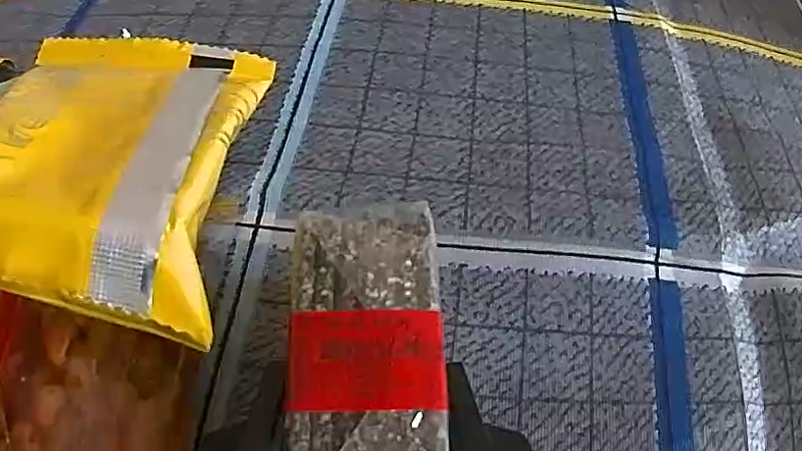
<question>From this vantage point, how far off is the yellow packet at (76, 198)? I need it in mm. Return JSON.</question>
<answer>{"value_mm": 107}</answer>
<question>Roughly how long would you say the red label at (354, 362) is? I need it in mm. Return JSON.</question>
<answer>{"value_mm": 26}</answer>
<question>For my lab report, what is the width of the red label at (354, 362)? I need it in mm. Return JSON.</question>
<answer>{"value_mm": 18}</answer>
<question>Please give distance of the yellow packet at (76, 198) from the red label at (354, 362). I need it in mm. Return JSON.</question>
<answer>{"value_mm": 61}</answer>
